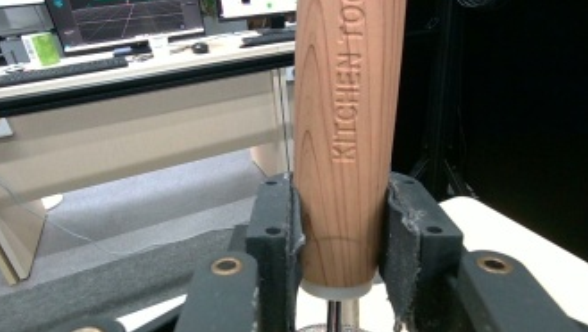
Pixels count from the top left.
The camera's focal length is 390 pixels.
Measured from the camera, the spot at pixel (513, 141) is 1192 mm away.
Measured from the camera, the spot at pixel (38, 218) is 1881 mm away.
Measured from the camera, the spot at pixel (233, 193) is 2082 mm away.
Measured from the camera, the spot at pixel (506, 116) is 1199 mm away.
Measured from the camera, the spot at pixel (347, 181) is 90 mm away.
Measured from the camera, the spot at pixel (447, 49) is 1307 mm away.
